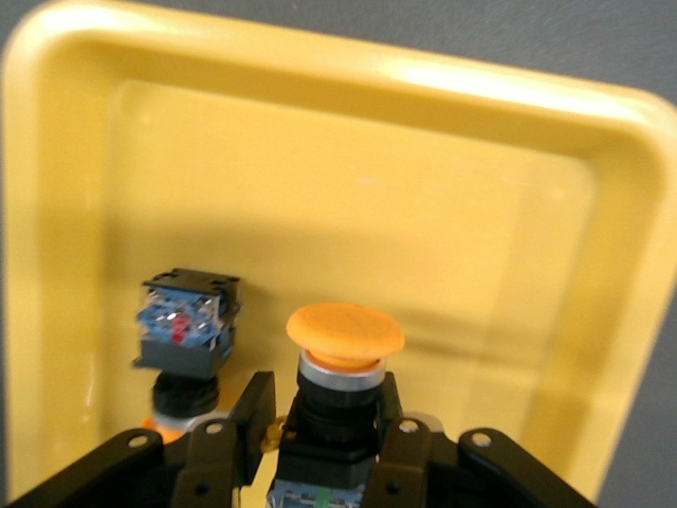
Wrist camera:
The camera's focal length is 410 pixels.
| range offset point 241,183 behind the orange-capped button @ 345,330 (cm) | 5 |
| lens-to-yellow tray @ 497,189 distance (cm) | 18 |
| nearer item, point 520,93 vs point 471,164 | point 520,93 |
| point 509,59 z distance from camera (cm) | 17 |
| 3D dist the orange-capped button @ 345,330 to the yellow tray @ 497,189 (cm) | 10 |
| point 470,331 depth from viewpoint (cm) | 20 |
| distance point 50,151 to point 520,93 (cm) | 18 |
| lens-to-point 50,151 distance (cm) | 16 |
